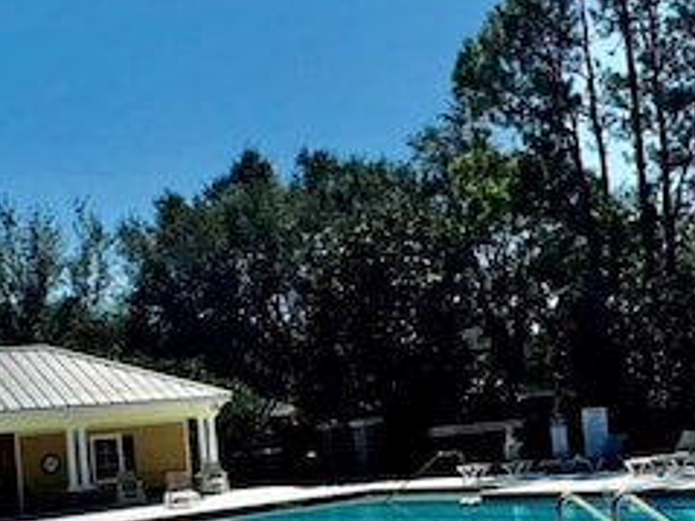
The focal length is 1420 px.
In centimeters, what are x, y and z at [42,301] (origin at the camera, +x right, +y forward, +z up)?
(-984, 4668, -130)

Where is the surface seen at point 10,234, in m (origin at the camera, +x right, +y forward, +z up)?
(-10.91, 46.81, 0.86)

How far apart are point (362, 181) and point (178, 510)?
2086 centimetres

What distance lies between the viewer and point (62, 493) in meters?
30.2

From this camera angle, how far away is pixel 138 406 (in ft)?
95.4

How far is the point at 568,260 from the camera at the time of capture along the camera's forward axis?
1297 inches

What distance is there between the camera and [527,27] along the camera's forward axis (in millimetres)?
31701

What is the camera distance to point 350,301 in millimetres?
31438

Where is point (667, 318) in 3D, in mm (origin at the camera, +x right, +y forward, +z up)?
(6276, 27576, -1143)

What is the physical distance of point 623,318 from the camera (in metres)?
28.5

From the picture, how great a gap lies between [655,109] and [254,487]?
11873 mm

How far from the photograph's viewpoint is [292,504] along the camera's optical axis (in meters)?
25.0

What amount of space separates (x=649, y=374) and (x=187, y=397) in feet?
30.8

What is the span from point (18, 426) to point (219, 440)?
22.2ft

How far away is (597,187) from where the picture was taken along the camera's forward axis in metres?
32.6

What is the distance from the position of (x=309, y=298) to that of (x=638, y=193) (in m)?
7.99

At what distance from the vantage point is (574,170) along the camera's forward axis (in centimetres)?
3186
